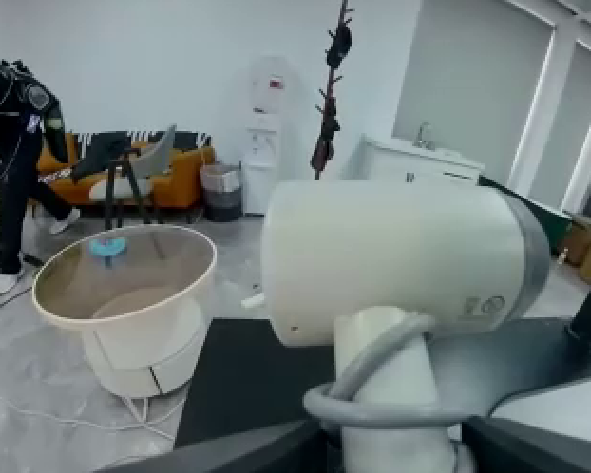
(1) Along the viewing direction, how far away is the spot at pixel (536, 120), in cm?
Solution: 229.3 cm.
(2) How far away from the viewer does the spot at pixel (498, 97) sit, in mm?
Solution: 2351 mm.
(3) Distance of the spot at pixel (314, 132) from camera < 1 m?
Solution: No.
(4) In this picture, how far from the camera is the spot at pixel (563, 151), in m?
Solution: 2.439 m.
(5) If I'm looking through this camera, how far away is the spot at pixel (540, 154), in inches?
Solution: 93.8 in.
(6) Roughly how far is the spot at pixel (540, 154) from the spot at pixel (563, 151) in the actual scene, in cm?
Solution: 51.1 cm.
